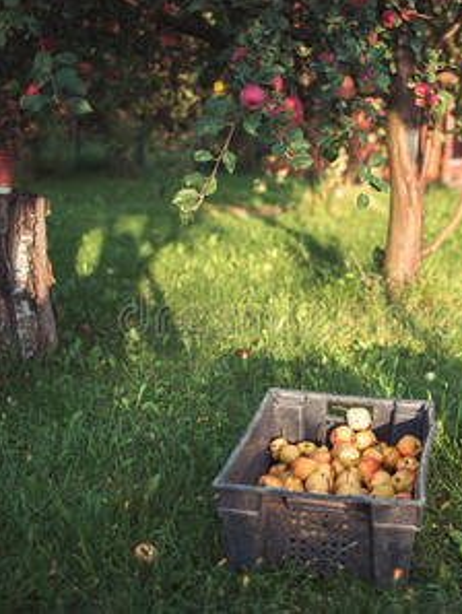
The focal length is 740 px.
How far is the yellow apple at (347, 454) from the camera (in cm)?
250.4
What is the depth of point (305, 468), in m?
2.396
